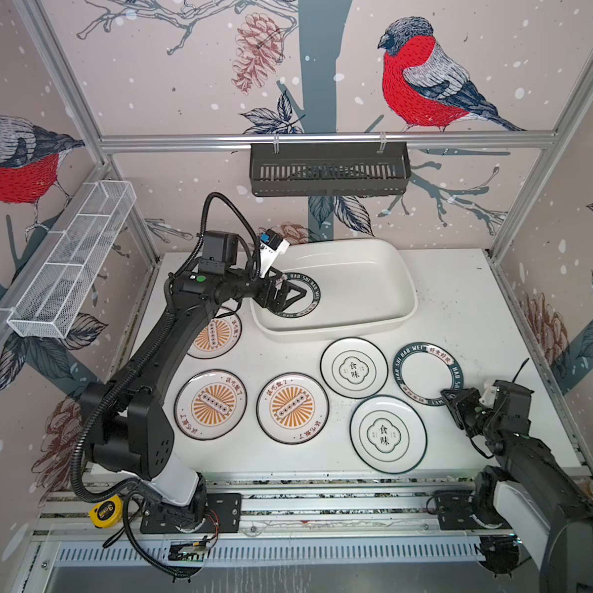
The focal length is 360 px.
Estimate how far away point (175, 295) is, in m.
0.571
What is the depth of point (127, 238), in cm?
115.1
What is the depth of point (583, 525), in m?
0.424
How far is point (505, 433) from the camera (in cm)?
65.6
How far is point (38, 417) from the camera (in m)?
0.776
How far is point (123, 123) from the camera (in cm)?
92.6
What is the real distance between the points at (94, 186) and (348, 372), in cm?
80.5
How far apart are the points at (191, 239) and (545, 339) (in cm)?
113.8
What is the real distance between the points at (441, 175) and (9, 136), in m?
1.039
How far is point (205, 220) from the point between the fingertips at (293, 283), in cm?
24.7
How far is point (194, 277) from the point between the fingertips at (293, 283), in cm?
25.7
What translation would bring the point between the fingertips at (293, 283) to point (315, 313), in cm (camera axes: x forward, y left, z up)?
25.7, -5.5, -8.8
